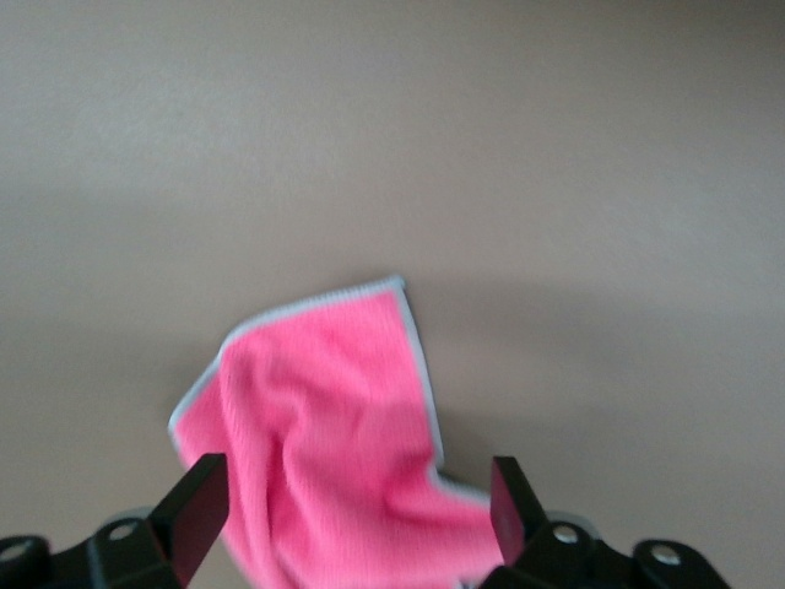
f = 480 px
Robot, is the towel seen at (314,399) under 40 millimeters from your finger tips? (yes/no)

no

